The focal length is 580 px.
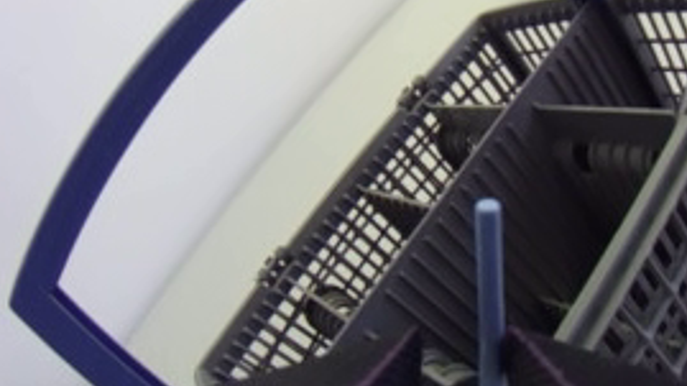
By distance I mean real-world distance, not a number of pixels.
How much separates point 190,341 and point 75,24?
39.7 centimetres

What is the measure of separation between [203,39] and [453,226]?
10.1cm

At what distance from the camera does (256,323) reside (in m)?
0.240

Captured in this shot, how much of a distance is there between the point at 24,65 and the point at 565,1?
622 millimetres

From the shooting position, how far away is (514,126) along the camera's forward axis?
7.71 inches

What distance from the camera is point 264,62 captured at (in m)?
0.756

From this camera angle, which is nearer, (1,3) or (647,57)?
(647,57)

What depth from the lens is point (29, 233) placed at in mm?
638

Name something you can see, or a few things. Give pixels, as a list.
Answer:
- broad blue hoop [220,77]
- upright blue handle [486,285]

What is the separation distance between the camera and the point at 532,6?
24.5 centimetres

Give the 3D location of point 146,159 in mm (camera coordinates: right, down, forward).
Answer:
(-249, -40, 699)

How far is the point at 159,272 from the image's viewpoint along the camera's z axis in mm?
719

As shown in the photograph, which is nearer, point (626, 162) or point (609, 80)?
point (626, 162)

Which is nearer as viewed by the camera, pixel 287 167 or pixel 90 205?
pixel 90 205

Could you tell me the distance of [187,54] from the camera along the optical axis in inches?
5.58

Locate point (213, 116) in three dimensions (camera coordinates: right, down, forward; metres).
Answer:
(-0.170, -0.097, 0.734)

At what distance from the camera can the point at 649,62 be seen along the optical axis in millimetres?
211

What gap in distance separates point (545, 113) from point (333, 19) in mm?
640
